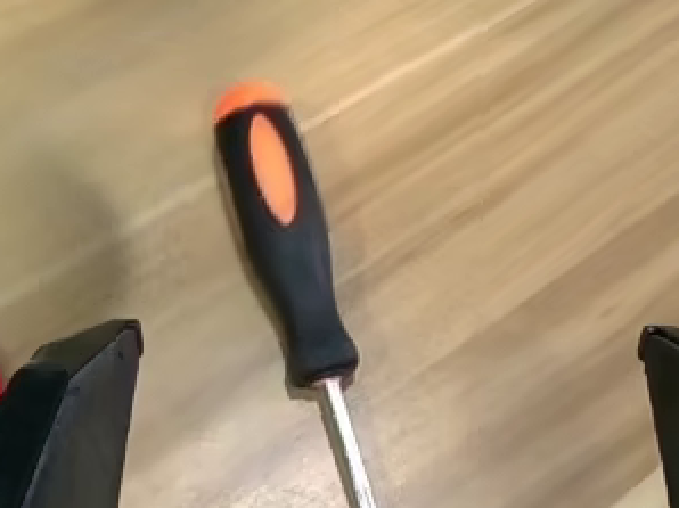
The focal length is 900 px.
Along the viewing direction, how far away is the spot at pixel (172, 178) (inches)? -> 10.2 inches.
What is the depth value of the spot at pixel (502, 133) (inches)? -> 10.7 inches.
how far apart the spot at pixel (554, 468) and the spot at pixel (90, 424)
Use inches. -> 6.0 inches.
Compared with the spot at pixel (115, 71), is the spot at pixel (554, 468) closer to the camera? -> Yes.
